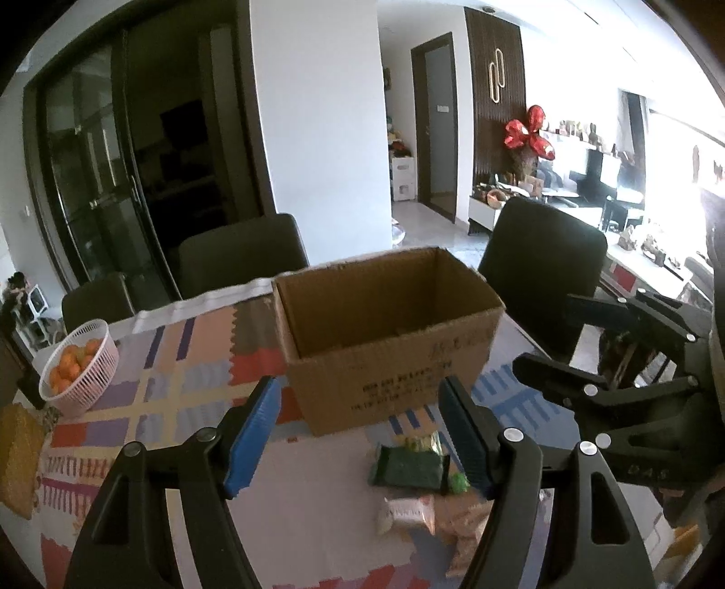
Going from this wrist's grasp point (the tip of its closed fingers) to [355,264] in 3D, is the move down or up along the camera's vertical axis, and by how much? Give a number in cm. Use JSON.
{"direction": "up", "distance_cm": 9.1}

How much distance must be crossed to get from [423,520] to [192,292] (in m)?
0.770

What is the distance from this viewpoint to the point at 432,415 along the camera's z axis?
0.334 meters

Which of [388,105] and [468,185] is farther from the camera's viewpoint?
[388,105]

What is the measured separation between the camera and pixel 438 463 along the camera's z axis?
27.1 cm

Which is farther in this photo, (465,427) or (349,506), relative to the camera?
(349,506)

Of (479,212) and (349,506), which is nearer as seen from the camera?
(349,506)

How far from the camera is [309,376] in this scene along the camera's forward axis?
24.2 centimetres

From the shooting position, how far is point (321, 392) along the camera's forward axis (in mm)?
261

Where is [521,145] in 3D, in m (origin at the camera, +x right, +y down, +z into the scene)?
(1.500, -1.508, 1.930)

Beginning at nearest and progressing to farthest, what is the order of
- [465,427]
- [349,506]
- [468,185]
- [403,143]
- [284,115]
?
1. [465,427]
2. [349,506]
3. [284,115]
4. [468,185]
5. [403,143]

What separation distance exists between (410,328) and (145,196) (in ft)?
5.210

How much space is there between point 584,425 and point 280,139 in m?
1.377

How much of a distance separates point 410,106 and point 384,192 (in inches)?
95.89

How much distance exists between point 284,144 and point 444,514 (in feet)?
4.537

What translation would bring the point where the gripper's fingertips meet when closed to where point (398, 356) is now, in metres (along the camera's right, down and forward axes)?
(0.037, 0.010, 0.127)

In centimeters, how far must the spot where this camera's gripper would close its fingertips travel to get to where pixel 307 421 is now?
19.3

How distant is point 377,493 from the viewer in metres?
0.259

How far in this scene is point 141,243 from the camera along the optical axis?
48.28 inches

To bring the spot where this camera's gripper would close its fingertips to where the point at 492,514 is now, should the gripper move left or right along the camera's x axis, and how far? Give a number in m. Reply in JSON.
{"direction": "right", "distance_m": 0.032}

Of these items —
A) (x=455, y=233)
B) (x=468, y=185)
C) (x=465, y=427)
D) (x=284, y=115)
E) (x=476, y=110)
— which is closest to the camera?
(x=465, y=427)

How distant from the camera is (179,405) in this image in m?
0.362

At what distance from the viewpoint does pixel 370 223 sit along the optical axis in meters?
1.463

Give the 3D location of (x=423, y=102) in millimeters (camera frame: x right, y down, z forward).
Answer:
(794, -2521, 2671)

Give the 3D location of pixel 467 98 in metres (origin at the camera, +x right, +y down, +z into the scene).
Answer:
(0.963, -1.864, 1.819)

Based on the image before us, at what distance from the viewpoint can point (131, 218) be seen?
112.5 centimetres

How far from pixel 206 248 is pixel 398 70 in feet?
12.175
